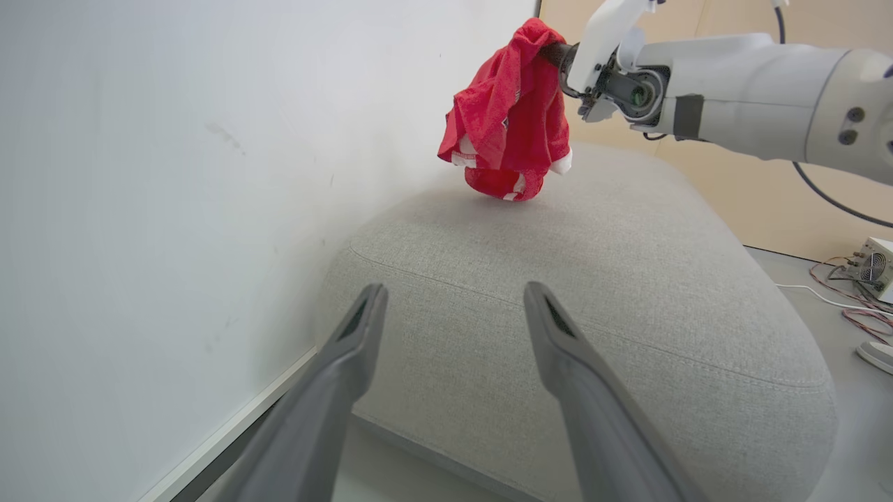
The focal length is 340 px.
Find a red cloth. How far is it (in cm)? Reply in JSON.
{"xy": [506, 134], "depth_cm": 41.2}
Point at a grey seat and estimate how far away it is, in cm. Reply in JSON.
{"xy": [618, 238], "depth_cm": 41.0}
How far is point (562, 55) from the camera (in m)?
0.354
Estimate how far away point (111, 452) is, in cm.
33.0
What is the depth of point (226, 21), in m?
0.332
